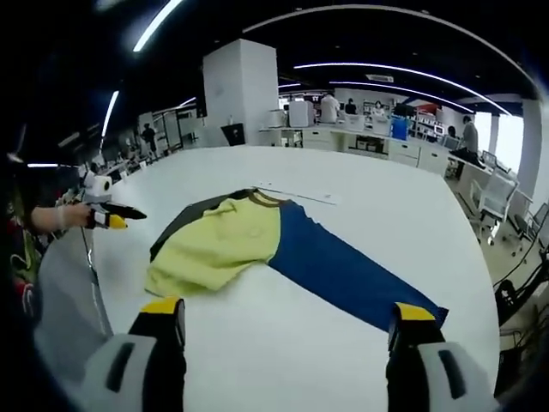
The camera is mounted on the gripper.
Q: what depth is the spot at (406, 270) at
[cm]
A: Close to 25.9 centimeters.
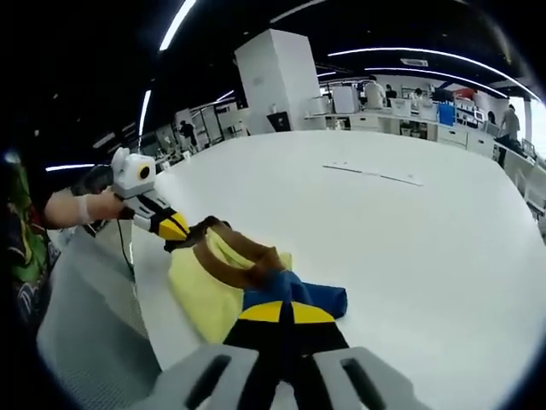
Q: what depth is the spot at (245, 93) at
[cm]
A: Close to 277.0 centimeters.
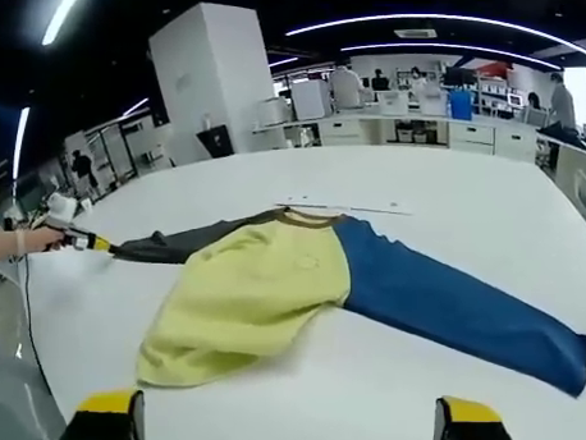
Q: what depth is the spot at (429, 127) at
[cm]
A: Close to 402.6 centimeters.
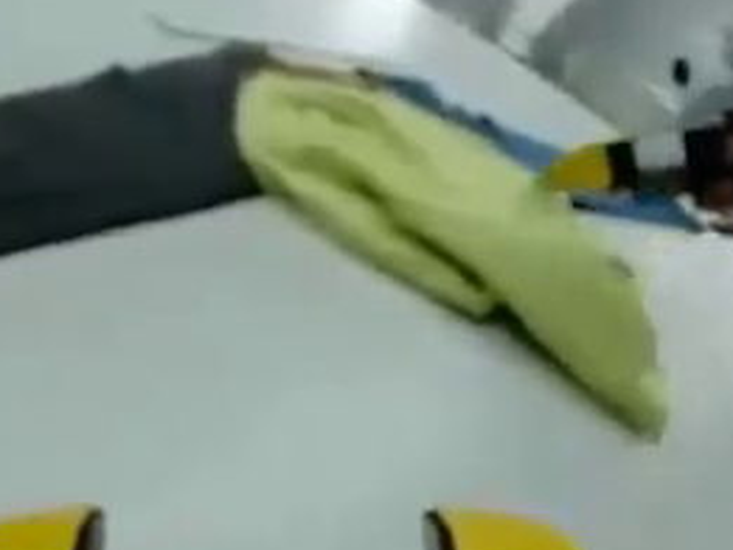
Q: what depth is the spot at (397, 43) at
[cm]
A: Close to 73.3 centimeters.
